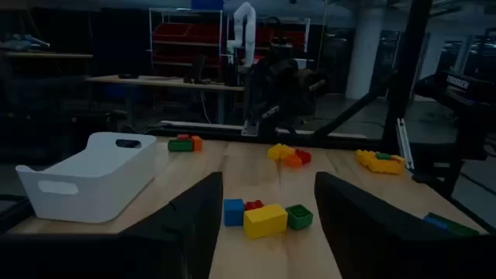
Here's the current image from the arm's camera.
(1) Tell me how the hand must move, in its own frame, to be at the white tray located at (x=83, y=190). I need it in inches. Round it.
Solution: left by 10 in; down by 5 in; forward by 8 in
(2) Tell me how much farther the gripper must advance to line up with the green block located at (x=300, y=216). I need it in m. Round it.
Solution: 0.22 m
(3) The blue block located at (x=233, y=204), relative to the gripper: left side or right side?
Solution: left
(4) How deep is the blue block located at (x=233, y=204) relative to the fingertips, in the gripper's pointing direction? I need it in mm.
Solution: 236 mm
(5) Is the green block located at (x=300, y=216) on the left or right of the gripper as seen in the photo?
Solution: right
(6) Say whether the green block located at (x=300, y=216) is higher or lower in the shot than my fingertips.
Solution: lower
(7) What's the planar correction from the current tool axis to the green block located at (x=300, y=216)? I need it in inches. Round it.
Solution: right by 3 in; down by 7 in
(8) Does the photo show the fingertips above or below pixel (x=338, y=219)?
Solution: above
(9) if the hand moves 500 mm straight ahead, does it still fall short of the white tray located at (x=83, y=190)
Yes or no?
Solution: no
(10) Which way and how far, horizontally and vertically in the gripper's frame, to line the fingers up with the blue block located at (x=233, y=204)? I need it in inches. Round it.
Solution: left by 1 in; down by 7 in
